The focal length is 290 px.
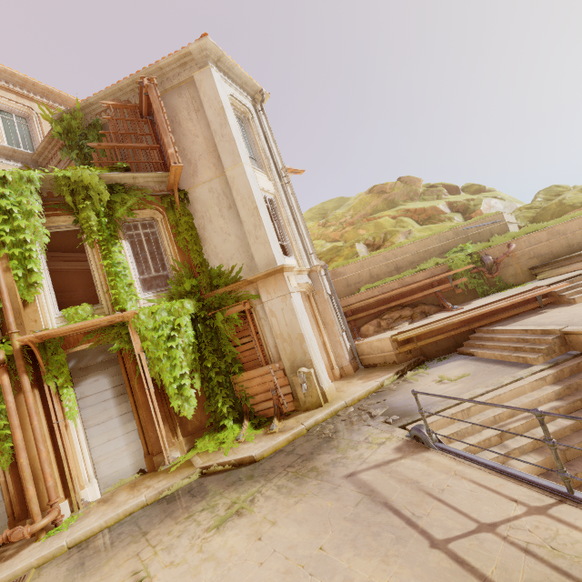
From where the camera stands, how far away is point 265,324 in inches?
378

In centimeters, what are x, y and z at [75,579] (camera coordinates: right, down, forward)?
(-362, 484, 488)

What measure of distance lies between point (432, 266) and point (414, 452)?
409 inches

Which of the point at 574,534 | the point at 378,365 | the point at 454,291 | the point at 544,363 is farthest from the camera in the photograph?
the point at 454,291

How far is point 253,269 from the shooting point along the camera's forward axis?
9.94 metres

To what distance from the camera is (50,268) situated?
37.3 feet

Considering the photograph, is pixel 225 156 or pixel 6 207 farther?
pixel 225 156

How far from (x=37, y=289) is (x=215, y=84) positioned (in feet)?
28.8

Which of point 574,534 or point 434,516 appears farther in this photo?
point 434,516

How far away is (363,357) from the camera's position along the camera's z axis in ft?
38.0

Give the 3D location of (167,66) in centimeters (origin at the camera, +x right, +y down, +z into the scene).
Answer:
(-441, -803, 1042)

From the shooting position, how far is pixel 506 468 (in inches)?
157

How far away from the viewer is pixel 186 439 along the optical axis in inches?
357

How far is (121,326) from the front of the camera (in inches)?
340

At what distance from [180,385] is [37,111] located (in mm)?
14687

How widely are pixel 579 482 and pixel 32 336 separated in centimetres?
1111

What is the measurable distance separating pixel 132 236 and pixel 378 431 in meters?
12.1

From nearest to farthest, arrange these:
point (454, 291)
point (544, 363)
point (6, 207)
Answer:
point (544, 363), point (6, 207), point (454, 291)

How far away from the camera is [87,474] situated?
25.3 ft

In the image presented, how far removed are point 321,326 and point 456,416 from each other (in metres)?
5.92

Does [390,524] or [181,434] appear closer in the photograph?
[390,524]

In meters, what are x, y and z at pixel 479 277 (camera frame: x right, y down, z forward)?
(8.28, -0.58, 12.77)

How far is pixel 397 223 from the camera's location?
22234 millimetres
